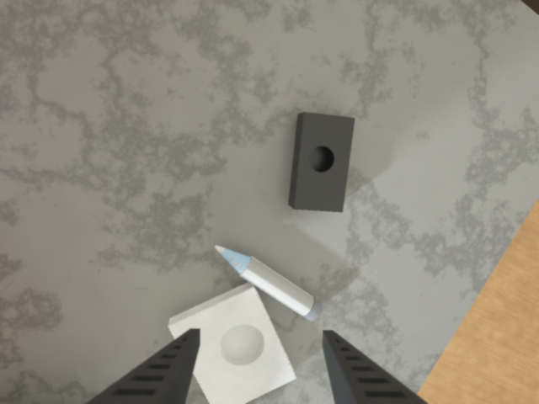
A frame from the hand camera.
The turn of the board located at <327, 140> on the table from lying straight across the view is 85 degrees.
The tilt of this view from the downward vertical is 13 degrees.
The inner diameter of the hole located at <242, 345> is 0.031 m.
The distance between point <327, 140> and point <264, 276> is 0.095 m.
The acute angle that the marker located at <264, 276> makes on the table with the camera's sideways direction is 37 degrees.
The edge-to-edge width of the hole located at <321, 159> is 0.016 m.
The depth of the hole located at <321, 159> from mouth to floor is 0.014 m.
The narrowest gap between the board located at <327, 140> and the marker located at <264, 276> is 0.042 m.
